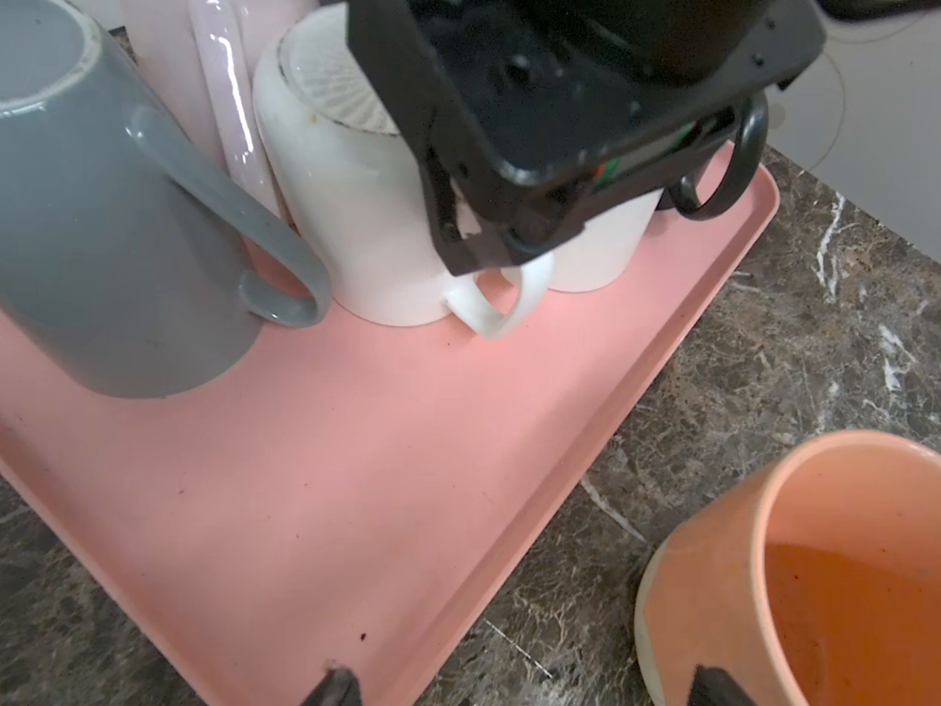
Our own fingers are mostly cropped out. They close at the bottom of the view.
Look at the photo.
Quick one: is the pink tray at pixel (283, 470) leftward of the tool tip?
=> Yep
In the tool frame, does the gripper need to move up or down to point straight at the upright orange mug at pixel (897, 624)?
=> down
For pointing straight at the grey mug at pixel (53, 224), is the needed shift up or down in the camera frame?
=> up
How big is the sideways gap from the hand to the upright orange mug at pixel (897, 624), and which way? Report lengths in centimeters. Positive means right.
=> 12.8
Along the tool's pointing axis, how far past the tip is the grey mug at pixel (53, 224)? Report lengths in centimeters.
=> 8.6
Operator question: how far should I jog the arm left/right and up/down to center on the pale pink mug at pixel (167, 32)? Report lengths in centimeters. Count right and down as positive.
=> -12.6, -12.2
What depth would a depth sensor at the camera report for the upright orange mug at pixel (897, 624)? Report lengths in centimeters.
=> 16.9
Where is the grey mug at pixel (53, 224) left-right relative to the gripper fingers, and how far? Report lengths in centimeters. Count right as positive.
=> -13.0
